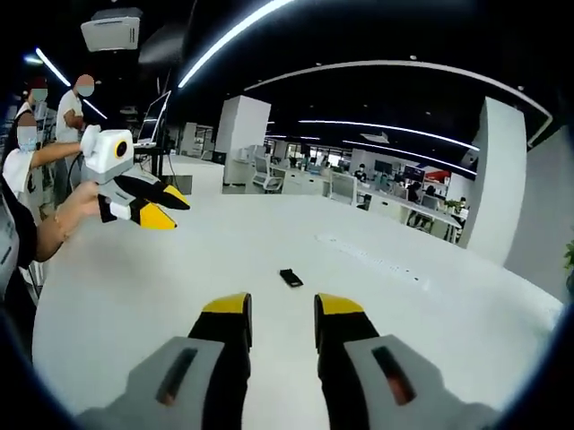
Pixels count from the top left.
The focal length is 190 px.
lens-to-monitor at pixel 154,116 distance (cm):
64.6
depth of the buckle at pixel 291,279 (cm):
28.3
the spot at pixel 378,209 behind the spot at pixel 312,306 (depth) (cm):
200.3
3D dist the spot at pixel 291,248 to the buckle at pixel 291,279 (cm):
11.8
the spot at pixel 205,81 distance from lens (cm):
342.6
